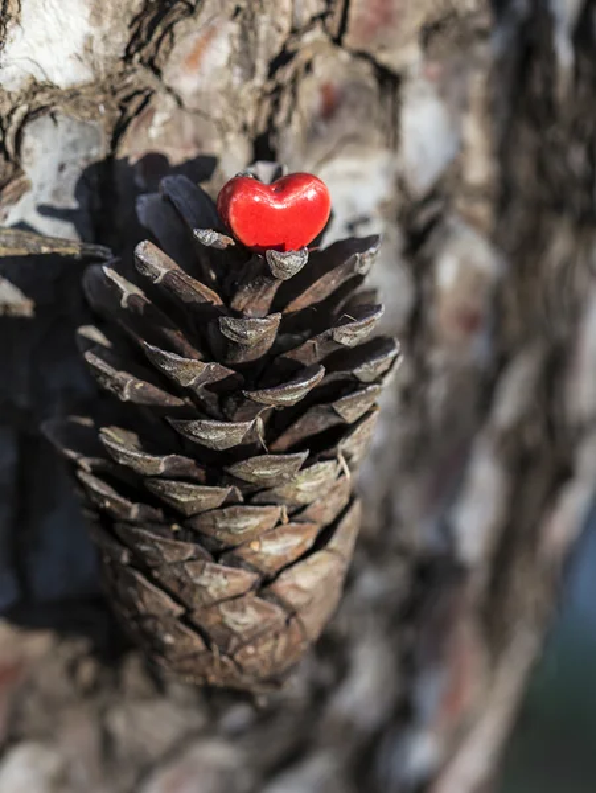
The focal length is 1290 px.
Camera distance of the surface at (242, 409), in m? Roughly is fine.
0.20 metres
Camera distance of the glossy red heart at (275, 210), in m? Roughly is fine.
0.18 metres
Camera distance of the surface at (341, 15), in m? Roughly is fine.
0.23 metres
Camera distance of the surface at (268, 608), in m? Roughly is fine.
0.21 metres
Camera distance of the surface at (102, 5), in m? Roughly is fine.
0.21 metres
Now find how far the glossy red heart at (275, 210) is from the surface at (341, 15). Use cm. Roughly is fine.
6 centimetres
